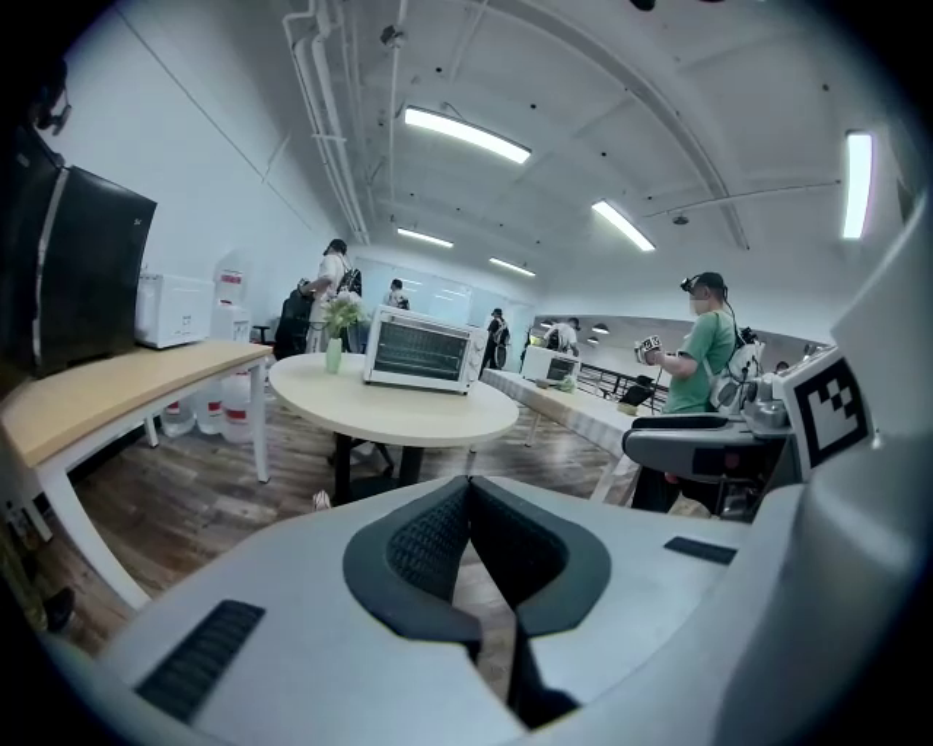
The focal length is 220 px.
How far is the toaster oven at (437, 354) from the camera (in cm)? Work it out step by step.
Actual span: about 43.9 cm
Edge pixels: (365, 342), (479, 362)
Span in pixels = sqrt((479 - 365)^2 + (362 - 342)^2) = 116 px
Distance from the camera = focal length * actual span / span in pixels = 220 * 43.9 / 116 = 83.3 cm
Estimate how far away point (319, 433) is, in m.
1.688
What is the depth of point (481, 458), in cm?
198.3
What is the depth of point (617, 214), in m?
2.241
